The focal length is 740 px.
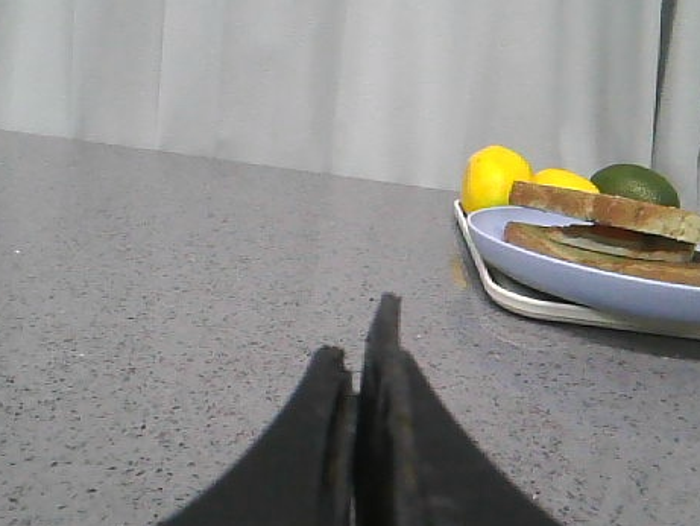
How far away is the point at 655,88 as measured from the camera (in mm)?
745

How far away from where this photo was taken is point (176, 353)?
0.369 m

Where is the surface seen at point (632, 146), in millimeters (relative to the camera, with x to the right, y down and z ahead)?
(296, -122, 771)

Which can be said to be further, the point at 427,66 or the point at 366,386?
the point at 427,66

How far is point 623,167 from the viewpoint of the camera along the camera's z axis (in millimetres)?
667

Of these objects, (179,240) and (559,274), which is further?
(179,240)

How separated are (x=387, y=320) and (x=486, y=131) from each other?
678mm

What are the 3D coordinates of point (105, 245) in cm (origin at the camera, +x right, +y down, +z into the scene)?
(-16.3, -1.2, 50.2)

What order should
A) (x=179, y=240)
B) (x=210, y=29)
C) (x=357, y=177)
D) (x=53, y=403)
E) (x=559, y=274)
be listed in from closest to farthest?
1. (x=53, y=403)
2. (x=559, y=274)
3. (x=179, y=240)
4. (x=210, y=29)
5. (x=357, y=177)

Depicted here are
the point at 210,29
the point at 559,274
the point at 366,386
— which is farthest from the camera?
the point at 210,29

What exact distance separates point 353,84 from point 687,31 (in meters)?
0.339

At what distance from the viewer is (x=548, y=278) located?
0.446 metres

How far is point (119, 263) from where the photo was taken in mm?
472

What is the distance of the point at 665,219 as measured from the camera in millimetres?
471

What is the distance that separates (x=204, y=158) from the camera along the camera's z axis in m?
0.789

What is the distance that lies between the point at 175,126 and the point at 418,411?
0.727m

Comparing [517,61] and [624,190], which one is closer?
[624,190]

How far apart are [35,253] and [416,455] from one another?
438 millimetres

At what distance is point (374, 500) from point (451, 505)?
0.072 feet

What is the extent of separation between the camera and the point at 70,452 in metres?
0.286

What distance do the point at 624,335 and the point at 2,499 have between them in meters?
0.354

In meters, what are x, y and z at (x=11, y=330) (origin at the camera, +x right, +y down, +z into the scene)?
(-0.165, 0.033, 0.372)

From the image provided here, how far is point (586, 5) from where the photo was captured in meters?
0.730
